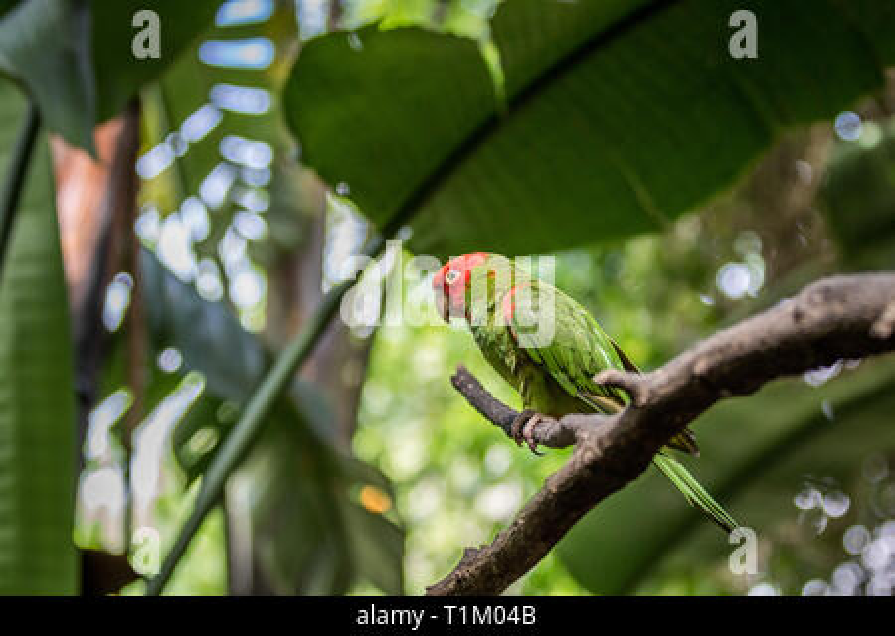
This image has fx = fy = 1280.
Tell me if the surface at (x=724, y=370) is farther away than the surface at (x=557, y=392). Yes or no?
no

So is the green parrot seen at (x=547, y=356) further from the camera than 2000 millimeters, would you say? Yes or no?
no

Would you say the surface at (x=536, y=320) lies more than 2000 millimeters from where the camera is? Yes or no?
no

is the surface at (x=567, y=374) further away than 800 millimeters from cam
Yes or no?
yes

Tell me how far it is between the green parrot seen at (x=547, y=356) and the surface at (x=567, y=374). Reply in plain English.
In the real scene, the green parrot seen at (x=547, y=356) and the surface at (x=567, y=374) are separated by 22 millimeters, point to point.

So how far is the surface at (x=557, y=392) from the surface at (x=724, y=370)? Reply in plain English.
Going straight from the surface at (x=557, y=392) to the surface at (x=724, y=370) covers 186 millimeters.

